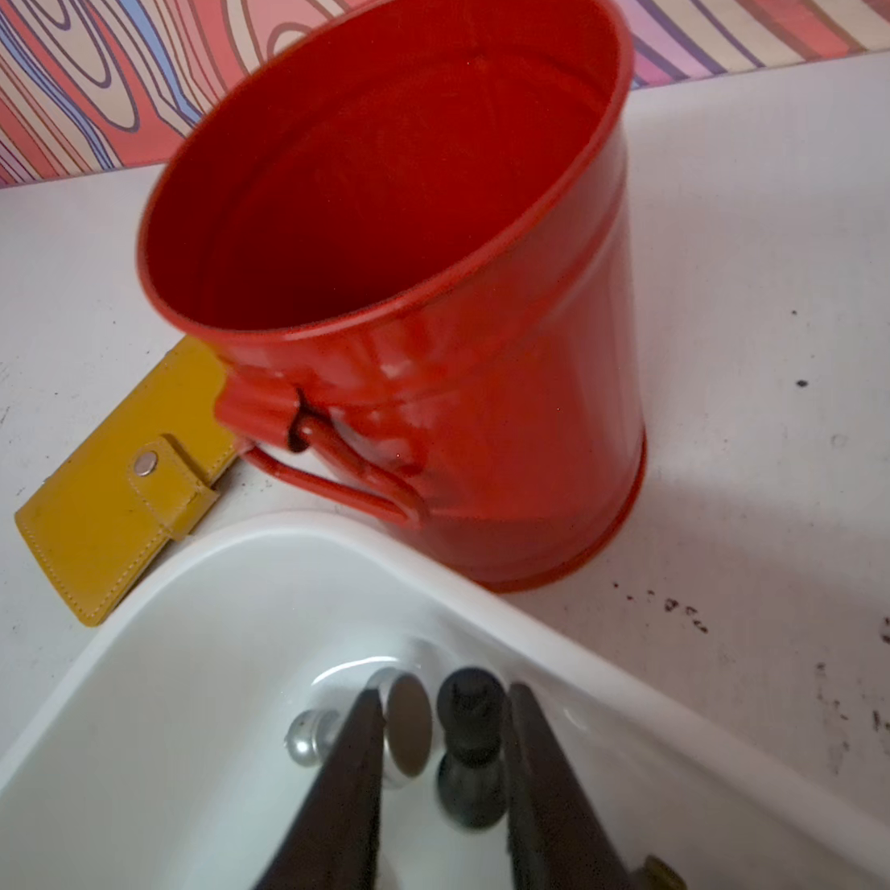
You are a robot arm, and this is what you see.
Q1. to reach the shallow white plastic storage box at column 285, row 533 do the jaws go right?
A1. No.

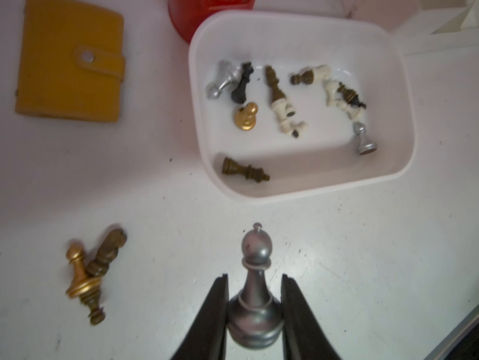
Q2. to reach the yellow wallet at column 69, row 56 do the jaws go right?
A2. No.

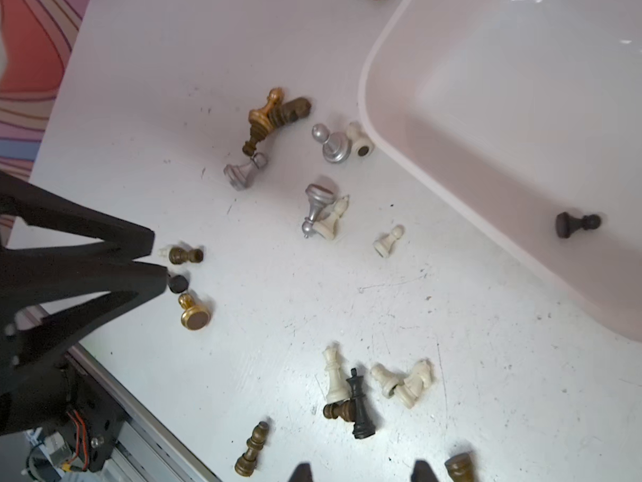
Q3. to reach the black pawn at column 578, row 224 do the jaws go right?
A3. Yes.

